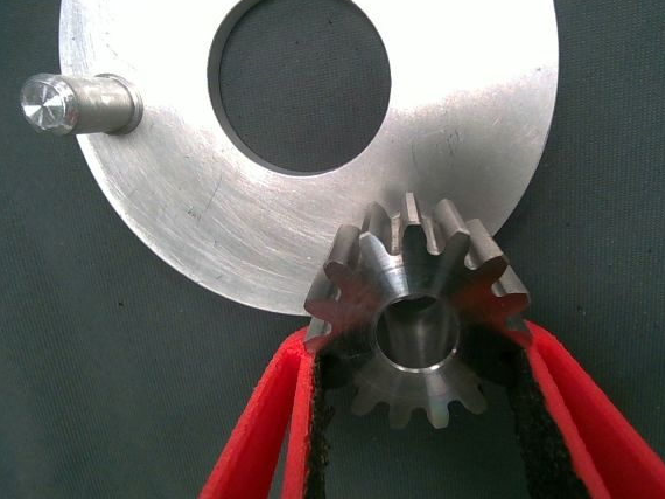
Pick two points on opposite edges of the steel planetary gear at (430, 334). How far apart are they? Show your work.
Physical size ≈ 4.4 cm
Edges: (352, 225), (484, 409)
Size in the image = √((484 - 352)² + (409 - 225)²) = 226 px
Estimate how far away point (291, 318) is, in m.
0.140
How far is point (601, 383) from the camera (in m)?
0.140
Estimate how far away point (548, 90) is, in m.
0.113
